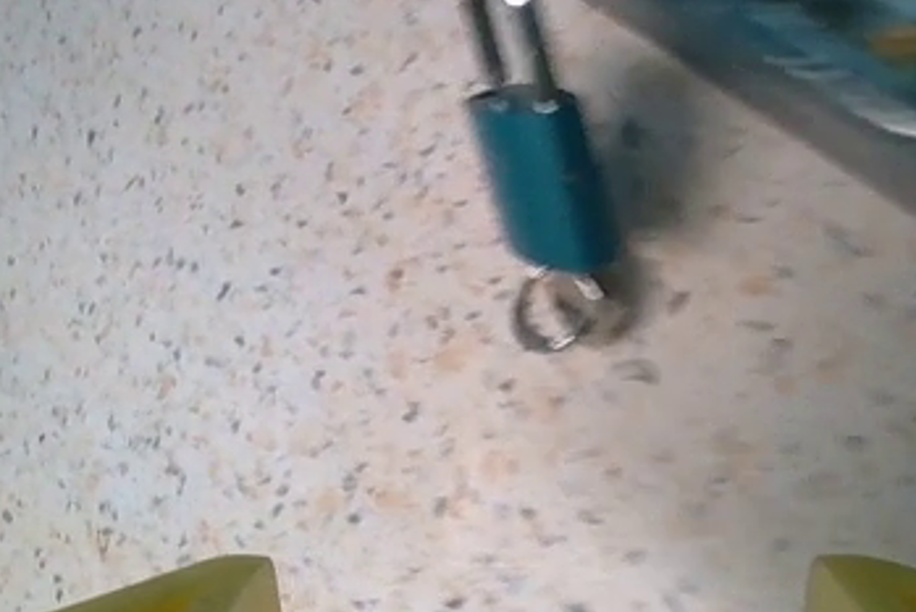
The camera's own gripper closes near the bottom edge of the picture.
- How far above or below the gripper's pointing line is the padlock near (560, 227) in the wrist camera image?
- 0.8 centimeters up in the wrist view.
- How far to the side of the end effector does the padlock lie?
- 0.3 centimeters to the right to line up with the padlock.
